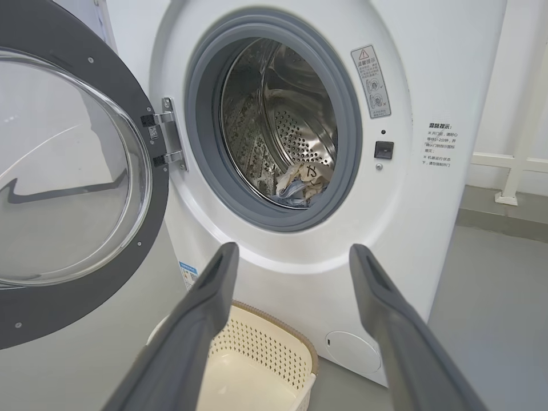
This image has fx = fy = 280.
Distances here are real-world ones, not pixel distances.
The segment joining the spot at pixel 467,240 and the spot at pixel 175,102 has a length of 0.88 m.
The photo places the spot at pixel 47,79 at a depth of 0.36 m.
Taking depth into account, the spot at pixel 100,132 and the spot at pixel 223,108 are 0.21 m apart.
For the spot at pixel 100,132 versus the spot at pixel 175,102, closer to the camera is the spot at pixel 100,132.
Relative to the camera, the spot at pixel 467,240 sits at a depth of 0.82 m.
Checking the spot at pixel 296,150 against the spot at pixel 223,108, the farther from the camera turns out to be the spot at pixel 296,150.
From the lens, the spot at pixel 334,261 is about 0.44 m away.
